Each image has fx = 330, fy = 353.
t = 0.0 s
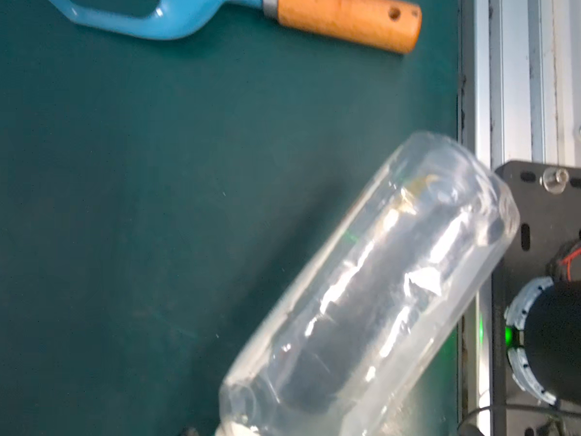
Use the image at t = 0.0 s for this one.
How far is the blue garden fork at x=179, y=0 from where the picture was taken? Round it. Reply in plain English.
The blue garden fork at x=179, y=0 lies at roughly 0.19 metres from the camera.
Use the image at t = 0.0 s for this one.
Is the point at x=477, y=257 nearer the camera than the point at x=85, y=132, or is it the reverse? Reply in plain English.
For the point at x=477, y=257 versus the point at x=85, y=132, closer to the camera is the point at x=477, y=257.
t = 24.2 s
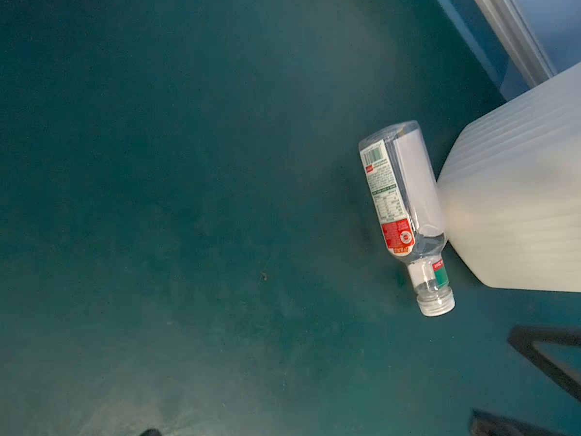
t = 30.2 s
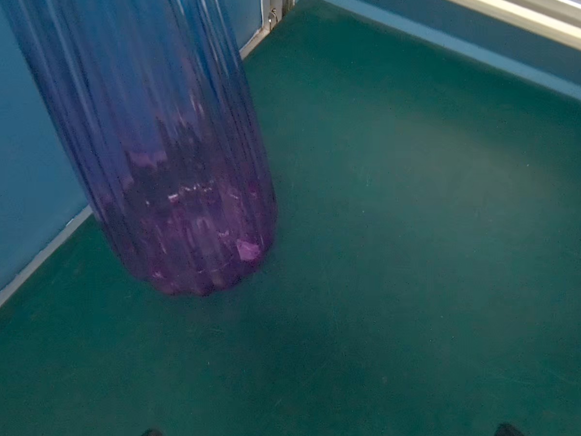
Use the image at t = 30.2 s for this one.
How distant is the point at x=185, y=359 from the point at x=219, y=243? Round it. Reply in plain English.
The direct distance between the point at x=219, y=243 and the point at x=185, y=359 works out to 0.07 metres.
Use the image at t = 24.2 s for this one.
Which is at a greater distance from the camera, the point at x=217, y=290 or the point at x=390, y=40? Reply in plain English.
In terms of distance to the camera, between the point at x=217, y=290 and the point at x=390, y=40 the larger belongs to the point at x=390, y=40.
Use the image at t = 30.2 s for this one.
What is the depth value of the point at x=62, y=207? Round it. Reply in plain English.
The point at x=62, y=207 appears at a camera distance of 0.26 metres.
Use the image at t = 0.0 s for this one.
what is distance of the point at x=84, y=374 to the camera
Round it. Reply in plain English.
The camera sees the point at x=84, y=374 at a depth of 0.17 metres.
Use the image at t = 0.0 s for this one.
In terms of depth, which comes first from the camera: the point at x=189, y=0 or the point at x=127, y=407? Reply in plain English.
Between the point at x=127, y=407 and the point at x=189, y=0, the nearer to the camera turns out to be the point at x=127, y=407.
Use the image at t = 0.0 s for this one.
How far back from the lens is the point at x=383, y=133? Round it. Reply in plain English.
The depth of the point at x=383, y=133 is 0.20 metres.
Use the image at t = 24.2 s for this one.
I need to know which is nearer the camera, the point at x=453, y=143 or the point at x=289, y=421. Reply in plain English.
Comparing the point at x=453, y=143 and the point at x=289, y=421, the smaller distance from the camera belongs to the point at x=289, y=421.
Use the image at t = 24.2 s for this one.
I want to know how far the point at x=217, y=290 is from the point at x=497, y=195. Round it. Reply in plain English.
A straight line from the point at x=217, y=290 to the point at x=497, y=195 would be 0.30 metres long.
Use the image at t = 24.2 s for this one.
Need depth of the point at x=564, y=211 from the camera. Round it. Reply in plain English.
The camera sees the point at x=564, y=211 at a depth of 0.28 metres.
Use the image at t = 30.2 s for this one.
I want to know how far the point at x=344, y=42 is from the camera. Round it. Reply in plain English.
The camera is separated from the point at x=344, y=42 by 0.38 metres.
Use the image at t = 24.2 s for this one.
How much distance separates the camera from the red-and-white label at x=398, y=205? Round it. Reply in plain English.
The depth of the red-and-white label at x=398, y=205 is 0.31 metres.
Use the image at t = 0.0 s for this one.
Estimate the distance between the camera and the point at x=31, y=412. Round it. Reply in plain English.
The estimated depth of the point at x=31, y=412 from the camera is 0.16 metres.
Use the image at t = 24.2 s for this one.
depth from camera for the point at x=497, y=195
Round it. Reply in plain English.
The distance between the lens and the point at x=497, y=195 is 0.33 metres.
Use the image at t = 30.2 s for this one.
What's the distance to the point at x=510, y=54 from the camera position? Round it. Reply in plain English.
The camera sees the point at x=510, y=54 at a depth of 0.35 metres.
